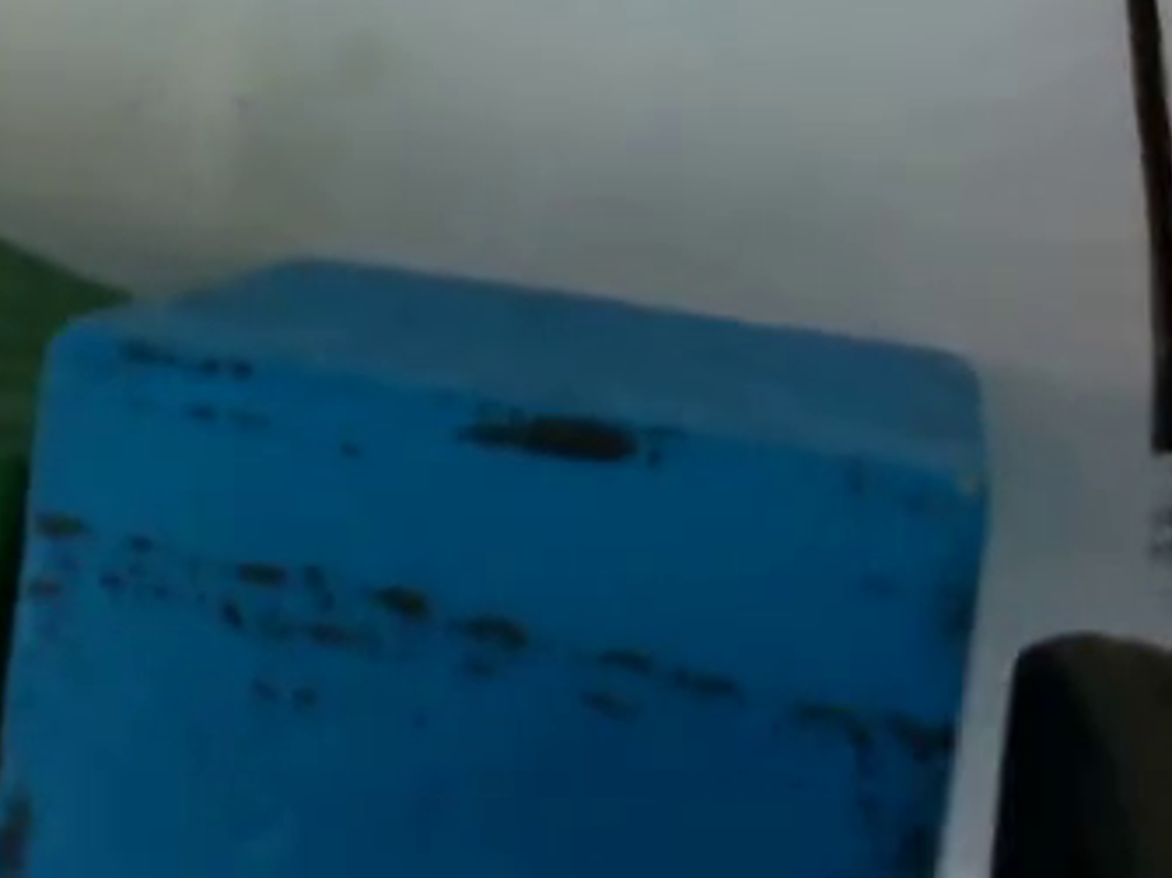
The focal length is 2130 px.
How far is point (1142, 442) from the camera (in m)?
0.159
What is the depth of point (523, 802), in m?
0.117
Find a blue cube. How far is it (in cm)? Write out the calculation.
Location: (481, 634)
Edge pixels: (20, 611), (954, 725)
Size in pixels = sqrt((954 - 20)^2 + (725 - 611)^2) = 941 px
True size ≈ 5.3 cm
Depth = focal length * true size / size in pixels = 2130 * 5.3 / 941 = 12.0 cm
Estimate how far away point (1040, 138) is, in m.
0.160
